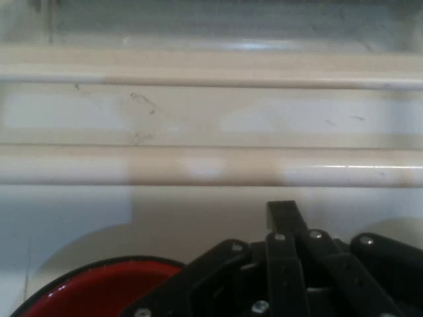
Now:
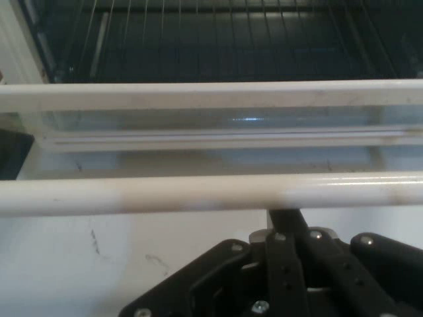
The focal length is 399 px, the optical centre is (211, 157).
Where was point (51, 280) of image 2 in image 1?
[25, 112]
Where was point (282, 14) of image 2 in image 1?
out of view
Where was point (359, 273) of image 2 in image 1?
on the gripper
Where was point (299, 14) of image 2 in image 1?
out of view
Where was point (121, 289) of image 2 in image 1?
[103, 125]
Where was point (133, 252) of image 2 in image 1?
[116, 91]
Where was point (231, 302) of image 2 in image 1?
moved
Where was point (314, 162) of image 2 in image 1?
[326, 10]
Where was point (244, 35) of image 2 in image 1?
out of view
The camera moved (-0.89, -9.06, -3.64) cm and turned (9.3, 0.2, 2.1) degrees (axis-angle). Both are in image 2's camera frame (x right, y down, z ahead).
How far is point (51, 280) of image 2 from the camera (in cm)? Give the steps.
In image 1: (25, 112)
Lens distortion: small
Corrected for the turn = (25, 112) rotated by (-9.3, -0.2, -2.1) degrees = (24, 184)
Parallax in y = 184 - 280 = -96 px
Pixels from centre = 184 - 157 = 27 px
Depth = (focal length * move down - pixels from centre * move ahead) / parallax = (399 * (-9.06) - 27 * (-3.64)) / (-96) = (-3614.94 - (-98.28)) / (-96) = -3516.66 / (-96) = 36.6 cm
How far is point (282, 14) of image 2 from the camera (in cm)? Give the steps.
In image 1: out of view, so can't triangulate
Depth by eye ≈ 59.5 cm
